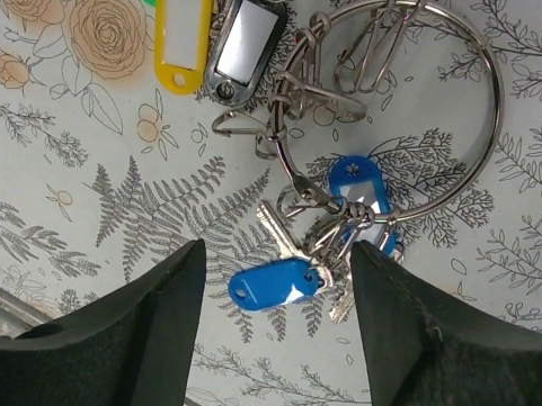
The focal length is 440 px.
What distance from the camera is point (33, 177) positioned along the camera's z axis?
23.2cm

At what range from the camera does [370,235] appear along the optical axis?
0.628ft

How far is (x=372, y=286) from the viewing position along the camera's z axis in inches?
4.68

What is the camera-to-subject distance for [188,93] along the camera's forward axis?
187mm

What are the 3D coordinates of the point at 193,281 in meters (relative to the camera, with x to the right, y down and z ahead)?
(-0.023, 0.023, 0.131)

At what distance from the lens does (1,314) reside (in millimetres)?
288

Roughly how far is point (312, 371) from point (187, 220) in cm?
10.5

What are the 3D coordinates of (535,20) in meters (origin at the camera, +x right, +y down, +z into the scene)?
(0.090, -0.062, 0.144)

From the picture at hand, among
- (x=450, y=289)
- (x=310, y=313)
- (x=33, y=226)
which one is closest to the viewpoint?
(x=450, y=289)

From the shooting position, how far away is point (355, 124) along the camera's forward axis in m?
0.175

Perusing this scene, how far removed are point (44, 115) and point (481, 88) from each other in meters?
0.195

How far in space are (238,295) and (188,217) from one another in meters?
0.048

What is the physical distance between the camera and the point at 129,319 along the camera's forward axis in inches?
3.22

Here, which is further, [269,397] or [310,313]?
[269,397]

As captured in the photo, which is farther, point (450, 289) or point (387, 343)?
point (450, 289)

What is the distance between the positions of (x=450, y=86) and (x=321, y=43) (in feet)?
0.166

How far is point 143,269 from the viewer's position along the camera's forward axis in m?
0.239

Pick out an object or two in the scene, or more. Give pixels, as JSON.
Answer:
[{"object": "thin silver wire keyring", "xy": [496, 105]}]
